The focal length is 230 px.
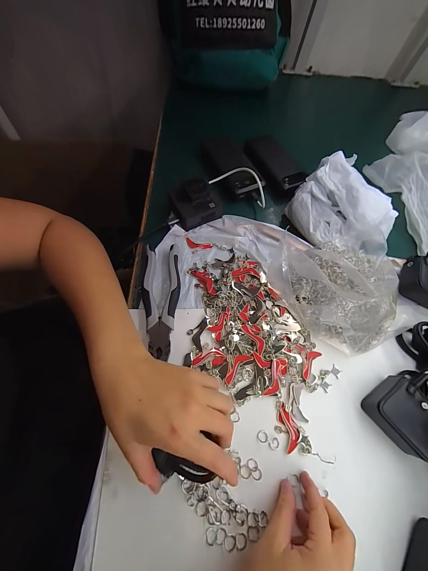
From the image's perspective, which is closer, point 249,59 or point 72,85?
point 249,59

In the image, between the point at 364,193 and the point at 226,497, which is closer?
the point at 226,497

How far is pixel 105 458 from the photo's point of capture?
0.252 m

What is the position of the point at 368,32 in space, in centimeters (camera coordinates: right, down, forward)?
(46.1, -75.3, 67.0)

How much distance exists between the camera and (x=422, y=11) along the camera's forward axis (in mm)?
643

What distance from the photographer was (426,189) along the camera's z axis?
0.439 m

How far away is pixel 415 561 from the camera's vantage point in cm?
22.9

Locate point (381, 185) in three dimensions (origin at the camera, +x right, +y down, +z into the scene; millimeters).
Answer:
(338, -202, 454)

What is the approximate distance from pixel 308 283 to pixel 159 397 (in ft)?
0.859

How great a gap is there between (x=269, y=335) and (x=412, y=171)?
0.420 meters

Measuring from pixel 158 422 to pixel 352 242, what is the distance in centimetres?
37.4

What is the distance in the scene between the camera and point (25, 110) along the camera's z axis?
0.842 metres

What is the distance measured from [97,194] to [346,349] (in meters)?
1.229

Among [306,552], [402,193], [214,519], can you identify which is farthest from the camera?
[402,193]

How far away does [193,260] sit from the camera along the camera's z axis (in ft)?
1.215

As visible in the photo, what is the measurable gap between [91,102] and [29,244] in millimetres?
819

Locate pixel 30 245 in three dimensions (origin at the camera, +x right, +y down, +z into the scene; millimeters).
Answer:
(-208, -46, 255)

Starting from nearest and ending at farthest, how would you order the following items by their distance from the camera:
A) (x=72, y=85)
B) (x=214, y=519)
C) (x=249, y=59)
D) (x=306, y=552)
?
(x=306, y=552) → (x=214, y=519) → (x=249, y=59) → (x=72, y=85)

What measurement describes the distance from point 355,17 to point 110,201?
109.4cm

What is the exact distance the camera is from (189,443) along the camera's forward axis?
189 millimetres

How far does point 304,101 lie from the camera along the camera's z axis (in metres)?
0.759

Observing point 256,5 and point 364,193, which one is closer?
point 364,193

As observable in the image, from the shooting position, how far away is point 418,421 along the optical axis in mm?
267
